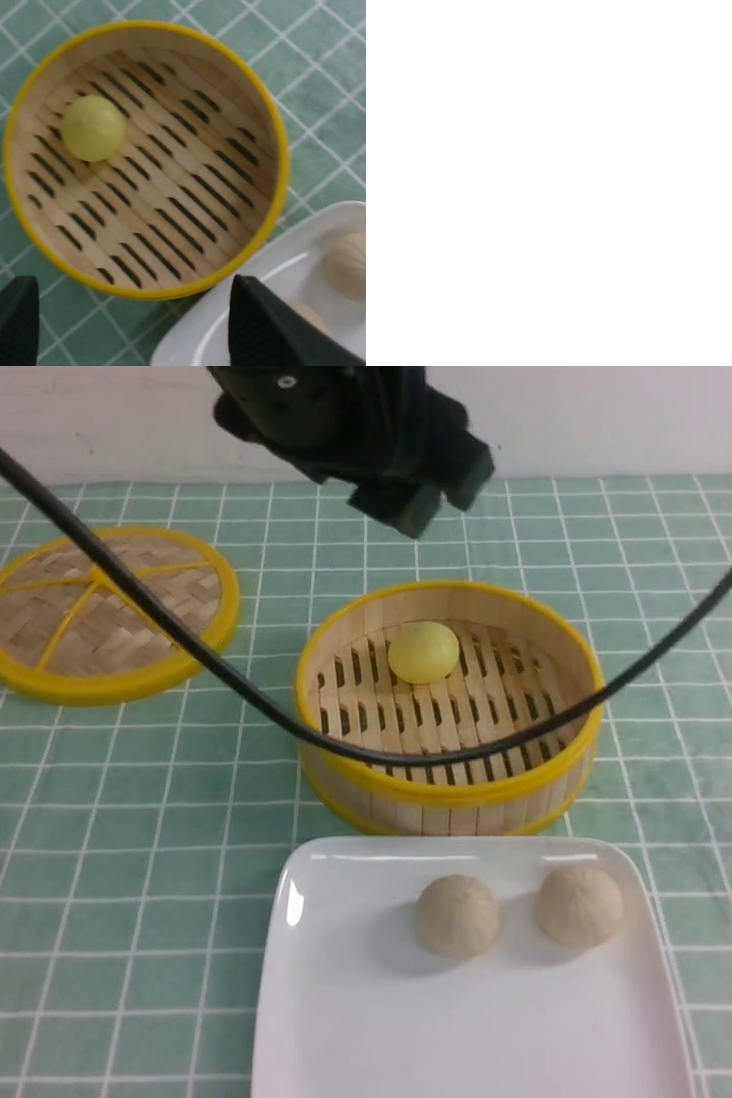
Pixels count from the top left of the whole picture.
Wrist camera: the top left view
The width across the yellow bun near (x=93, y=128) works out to 2.1 in.
